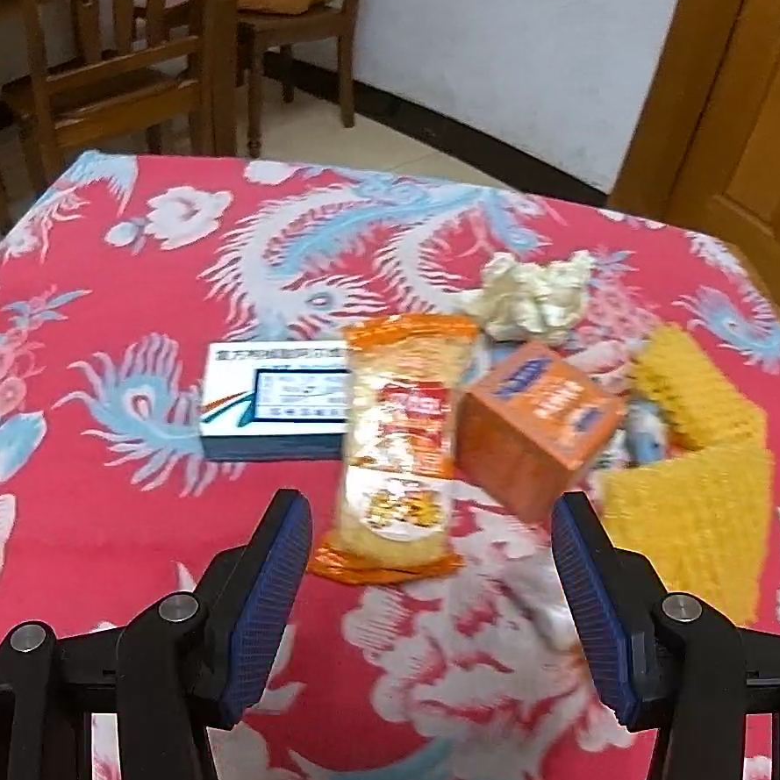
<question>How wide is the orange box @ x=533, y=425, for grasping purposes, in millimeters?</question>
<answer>around 50 mm</answer>
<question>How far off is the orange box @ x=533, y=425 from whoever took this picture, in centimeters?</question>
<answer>around 18.6 cm</answer>
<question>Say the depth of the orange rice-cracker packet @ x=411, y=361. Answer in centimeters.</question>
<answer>around 19.8 cm</answer>
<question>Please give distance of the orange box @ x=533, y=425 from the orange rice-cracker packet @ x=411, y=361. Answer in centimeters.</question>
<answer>around 5.0 cm</answer>
